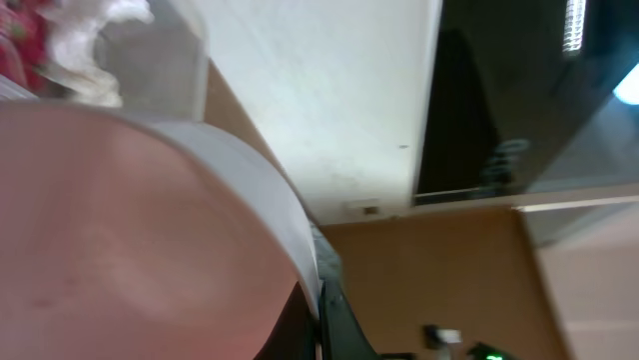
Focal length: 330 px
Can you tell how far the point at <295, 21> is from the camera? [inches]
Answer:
Approximately 19.7 in.
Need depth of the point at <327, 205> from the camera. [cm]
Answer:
Approximately 120.3 cm.
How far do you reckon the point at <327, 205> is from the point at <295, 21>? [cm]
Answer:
Approximately 78.4 cm.
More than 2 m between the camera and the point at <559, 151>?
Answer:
No.
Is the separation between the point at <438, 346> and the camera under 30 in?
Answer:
Yes.
